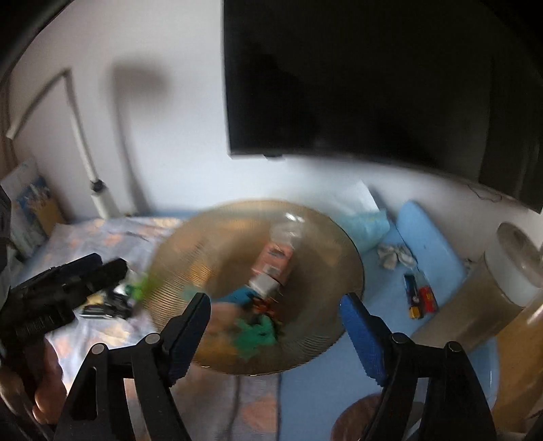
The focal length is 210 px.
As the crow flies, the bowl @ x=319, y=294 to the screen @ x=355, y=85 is 0.285 m.
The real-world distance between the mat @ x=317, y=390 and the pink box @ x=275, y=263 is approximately 0.189 m.
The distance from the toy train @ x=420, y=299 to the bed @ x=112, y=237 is 0.616 m.
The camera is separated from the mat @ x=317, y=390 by 0.194 m.
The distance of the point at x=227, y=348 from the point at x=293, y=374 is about 0.086 m.
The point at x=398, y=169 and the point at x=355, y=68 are 0.249 m apart.
